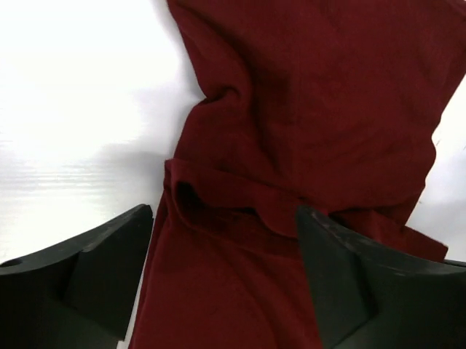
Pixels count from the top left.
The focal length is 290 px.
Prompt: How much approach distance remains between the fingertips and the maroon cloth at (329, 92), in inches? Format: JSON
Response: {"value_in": 3.7}

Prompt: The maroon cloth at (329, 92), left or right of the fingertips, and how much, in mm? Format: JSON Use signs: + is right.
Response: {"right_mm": 74}

